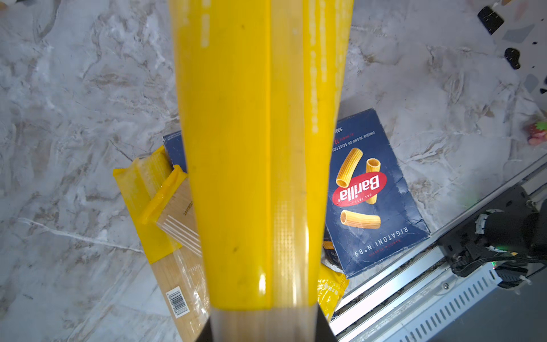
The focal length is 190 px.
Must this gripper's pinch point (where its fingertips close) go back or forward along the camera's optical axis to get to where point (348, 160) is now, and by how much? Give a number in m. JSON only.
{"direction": "forward", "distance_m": 0.187}

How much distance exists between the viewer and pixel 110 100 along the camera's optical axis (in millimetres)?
339

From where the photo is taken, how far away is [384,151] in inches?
11.35

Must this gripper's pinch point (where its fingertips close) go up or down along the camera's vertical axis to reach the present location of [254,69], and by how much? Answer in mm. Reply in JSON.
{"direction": "up", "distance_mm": 79}

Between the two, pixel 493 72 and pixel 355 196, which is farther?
pixel 493 72

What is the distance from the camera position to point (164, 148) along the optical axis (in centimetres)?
31.7

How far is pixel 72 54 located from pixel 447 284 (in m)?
0.773

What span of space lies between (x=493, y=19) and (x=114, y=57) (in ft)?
2.586

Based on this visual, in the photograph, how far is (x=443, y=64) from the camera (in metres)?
0.396

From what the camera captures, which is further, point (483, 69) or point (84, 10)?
point (483, 69)

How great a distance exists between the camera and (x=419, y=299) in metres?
0.334

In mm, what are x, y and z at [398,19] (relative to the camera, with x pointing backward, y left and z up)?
(-401, -268, 311)

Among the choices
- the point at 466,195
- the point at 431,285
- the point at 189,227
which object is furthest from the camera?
the point at 466,195

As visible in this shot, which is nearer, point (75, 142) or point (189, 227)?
point (189, 227)

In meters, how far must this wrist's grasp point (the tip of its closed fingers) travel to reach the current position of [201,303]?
0.243

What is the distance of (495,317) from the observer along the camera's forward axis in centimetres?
33.8

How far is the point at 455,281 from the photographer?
342 mm

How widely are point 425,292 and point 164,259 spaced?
0.440m

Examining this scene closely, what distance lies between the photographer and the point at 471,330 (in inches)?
13.07

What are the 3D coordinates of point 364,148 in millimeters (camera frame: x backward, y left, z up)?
(-286, -140, 41)

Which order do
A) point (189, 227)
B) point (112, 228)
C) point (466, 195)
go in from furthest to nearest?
point (466, 195) → point (112, 228) → point (189, 227)

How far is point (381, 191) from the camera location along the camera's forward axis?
0.283 m

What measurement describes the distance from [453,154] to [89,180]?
662mm

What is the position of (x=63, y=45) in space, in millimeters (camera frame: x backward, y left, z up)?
(-345, 371, 224)

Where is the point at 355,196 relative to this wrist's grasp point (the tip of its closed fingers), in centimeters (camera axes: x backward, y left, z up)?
(-18.3, -12.3, 2.6)

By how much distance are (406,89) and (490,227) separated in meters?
0.274

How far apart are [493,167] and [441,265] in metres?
0.214
